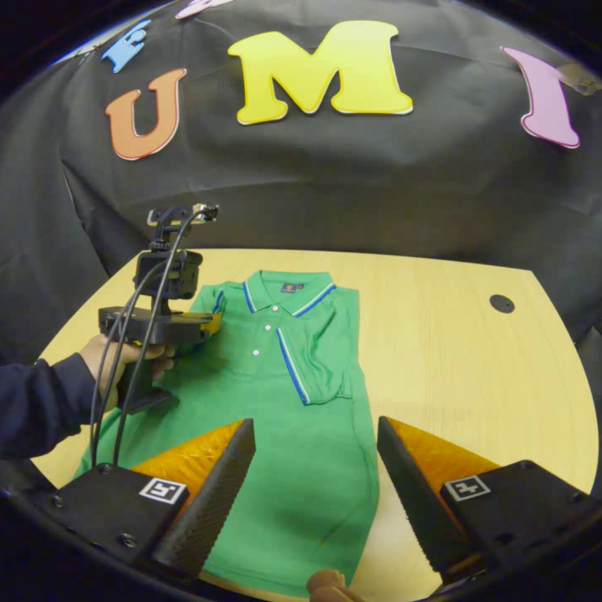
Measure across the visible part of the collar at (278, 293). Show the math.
Actual size ≈ 15.9 cm
Opposite edges: (244, 292), (326, 295)
Size in the image = √((326 − 244)² + (295 − 292)²) = 82 px
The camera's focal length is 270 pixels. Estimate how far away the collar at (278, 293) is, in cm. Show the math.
Distance = focal length × actual size ÷ size in the image = 270 × 15.9 ÷ 82 = 52.4 cm
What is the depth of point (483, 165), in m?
0.368
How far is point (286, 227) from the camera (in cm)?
60.4
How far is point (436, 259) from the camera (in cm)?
56.2
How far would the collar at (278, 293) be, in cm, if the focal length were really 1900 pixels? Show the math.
Distance = focal length × actual size ÷ size in the image = 1900 × 15.9 ÷ 82 = 368.4 cm
